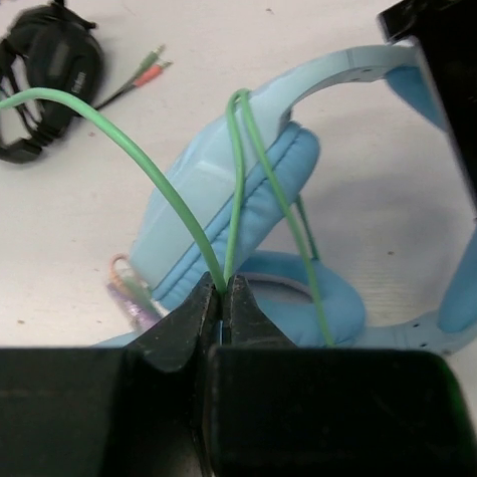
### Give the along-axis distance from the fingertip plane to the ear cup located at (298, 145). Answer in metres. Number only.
0.06

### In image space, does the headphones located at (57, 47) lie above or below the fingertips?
above

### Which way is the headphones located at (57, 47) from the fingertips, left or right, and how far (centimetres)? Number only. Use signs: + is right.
-19

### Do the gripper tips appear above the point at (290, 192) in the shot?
no

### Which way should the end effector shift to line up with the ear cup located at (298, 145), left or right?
right

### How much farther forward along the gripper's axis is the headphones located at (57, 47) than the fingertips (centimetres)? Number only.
33

